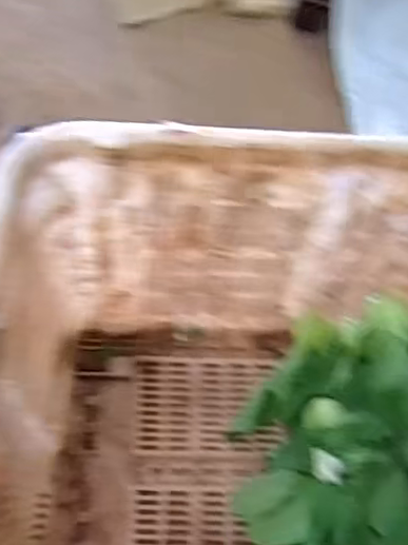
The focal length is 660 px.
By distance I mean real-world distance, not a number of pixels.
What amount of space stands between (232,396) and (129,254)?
0.242 m

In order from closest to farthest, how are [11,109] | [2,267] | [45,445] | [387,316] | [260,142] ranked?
[2,267]
[260,142]
[45,445]
[387,316]
[11,109]

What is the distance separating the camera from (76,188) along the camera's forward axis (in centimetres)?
64.3

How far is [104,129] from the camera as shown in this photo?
1.952ft

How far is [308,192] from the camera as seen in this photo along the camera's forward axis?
0.670 meters

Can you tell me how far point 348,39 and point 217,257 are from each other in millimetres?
563

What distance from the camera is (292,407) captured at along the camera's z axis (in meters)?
0.785

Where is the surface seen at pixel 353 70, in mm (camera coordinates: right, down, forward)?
(254, -344, 1124)

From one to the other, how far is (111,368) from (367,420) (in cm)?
32.2

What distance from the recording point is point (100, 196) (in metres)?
0.647

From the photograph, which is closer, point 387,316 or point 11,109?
point 387,316

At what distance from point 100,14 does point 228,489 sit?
2.805 feet

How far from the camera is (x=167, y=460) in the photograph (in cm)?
79.5

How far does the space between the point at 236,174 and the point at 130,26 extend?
26.25 inches

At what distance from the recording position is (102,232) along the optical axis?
70.5cm

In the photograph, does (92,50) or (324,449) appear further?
(92,50)

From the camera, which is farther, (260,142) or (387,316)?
(387,316)

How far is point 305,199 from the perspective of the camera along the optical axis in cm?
68.0

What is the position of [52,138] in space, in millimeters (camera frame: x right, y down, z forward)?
(-135, -119, 583)

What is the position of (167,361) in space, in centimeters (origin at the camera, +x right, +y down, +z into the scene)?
(-4.8, 11.5, 85.4)

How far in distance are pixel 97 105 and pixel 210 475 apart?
61.1cm

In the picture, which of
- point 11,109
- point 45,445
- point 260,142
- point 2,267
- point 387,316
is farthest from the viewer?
point 11,109

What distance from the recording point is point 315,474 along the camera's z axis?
0.760 m
